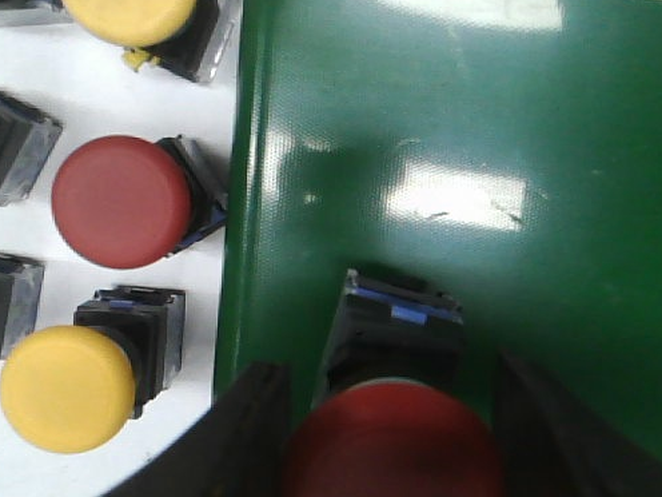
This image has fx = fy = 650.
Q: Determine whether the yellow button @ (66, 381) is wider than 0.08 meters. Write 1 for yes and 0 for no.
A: 0
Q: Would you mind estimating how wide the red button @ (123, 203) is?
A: 0.037 meters
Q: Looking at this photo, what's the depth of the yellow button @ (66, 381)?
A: 0.190 meters
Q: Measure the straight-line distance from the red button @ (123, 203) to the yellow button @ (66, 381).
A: 0.054 meters
